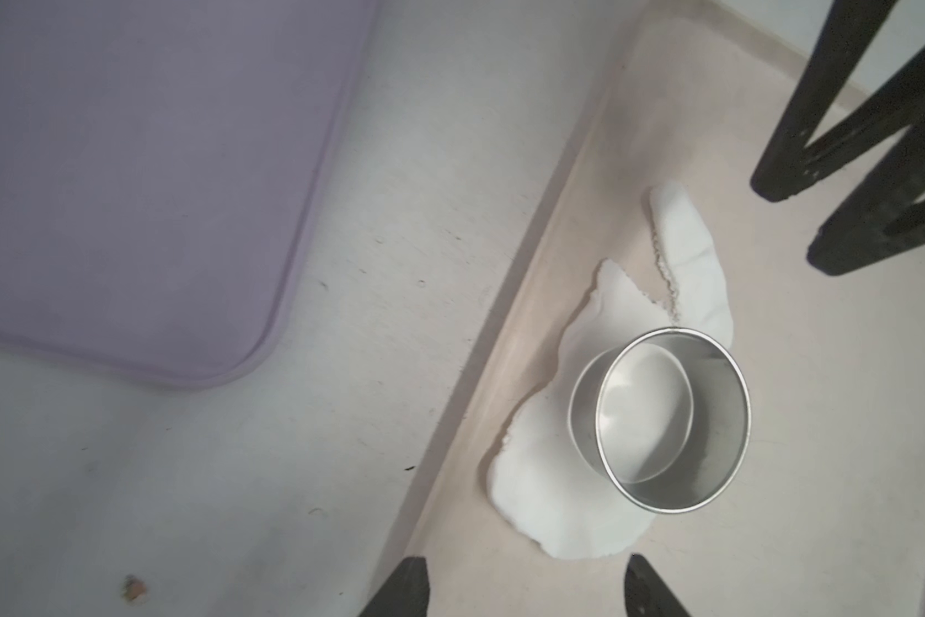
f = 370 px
In which direction and by how much should the end effector translate sideways to align with the thin ragged white sheet at 540,493? (in inches)
Answer:
1.1 to the right
How deep is the thin ragged white sheet at 540,493 relative to the fingertips, in the gripper's pointing direction? (in inches) Digits only.
Answer:
2.6
